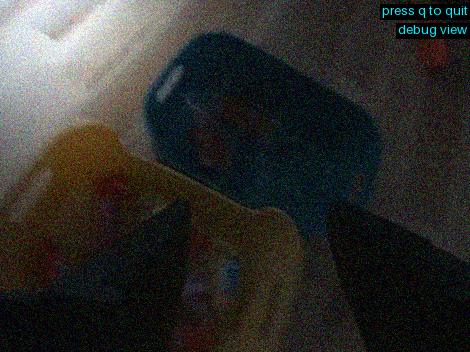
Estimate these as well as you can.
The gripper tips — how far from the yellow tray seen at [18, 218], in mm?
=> 150
